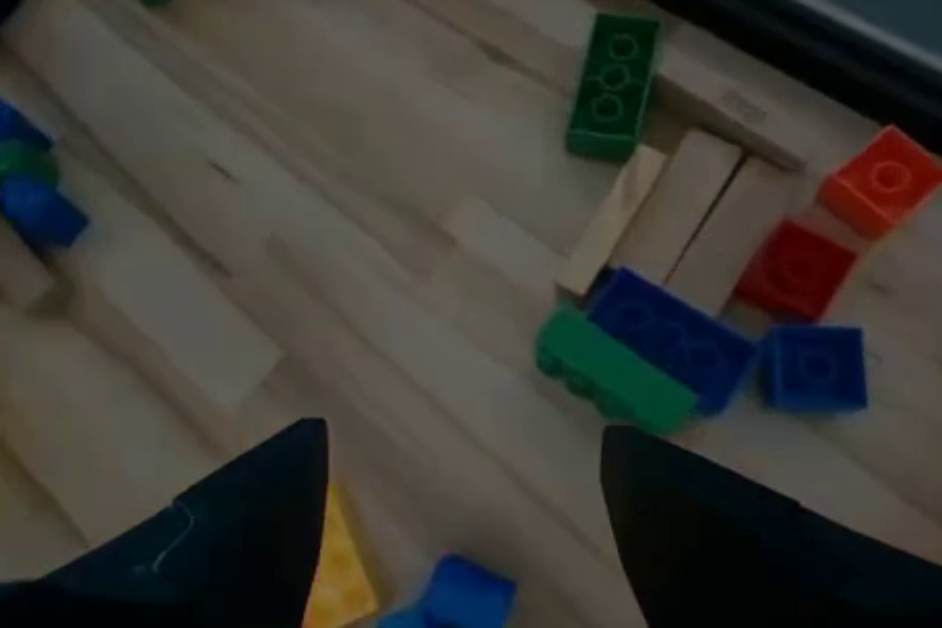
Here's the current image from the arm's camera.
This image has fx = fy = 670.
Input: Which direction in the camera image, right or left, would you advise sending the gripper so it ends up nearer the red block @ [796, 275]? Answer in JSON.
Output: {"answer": "right"}
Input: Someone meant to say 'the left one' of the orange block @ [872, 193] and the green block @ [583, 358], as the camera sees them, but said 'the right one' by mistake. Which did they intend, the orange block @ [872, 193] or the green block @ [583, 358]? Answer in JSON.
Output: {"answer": "the green block"}
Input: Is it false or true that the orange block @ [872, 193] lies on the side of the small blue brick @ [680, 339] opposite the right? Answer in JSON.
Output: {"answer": "false"}
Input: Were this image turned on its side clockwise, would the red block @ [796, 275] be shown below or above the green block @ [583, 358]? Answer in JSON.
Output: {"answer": "below"}
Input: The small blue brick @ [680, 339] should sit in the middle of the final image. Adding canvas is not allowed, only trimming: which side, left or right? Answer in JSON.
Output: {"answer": "left"}
